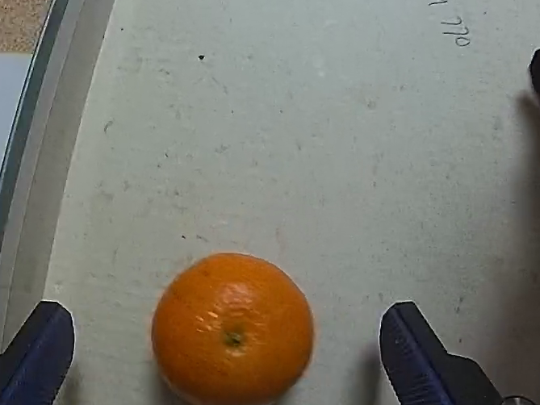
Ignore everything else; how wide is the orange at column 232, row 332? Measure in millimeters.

Maybe 38 millimeters.

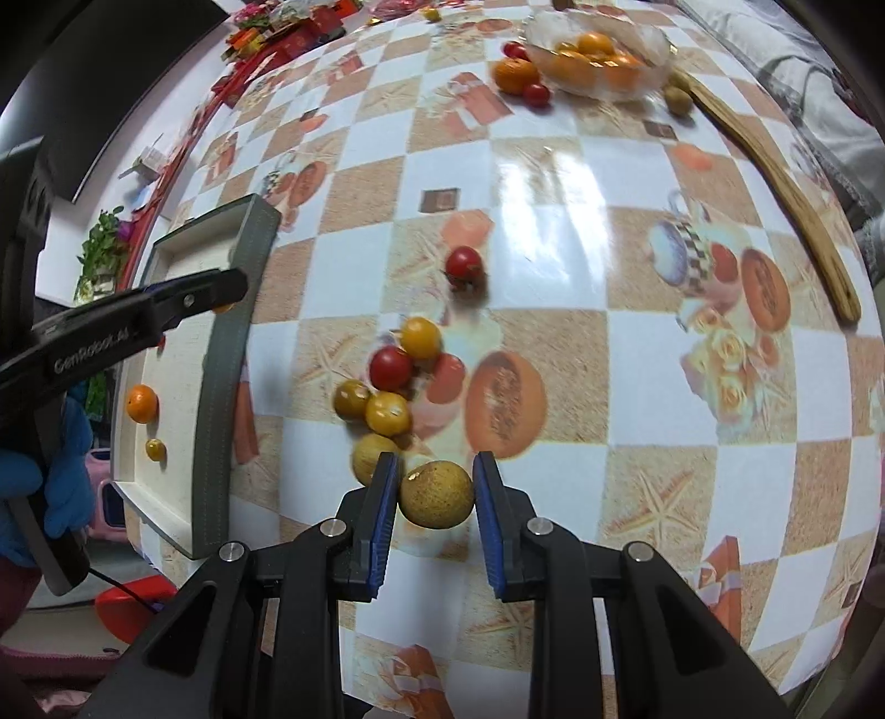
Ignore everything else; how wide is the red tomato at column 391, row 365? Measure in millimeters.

Maybe 22 millimeters.

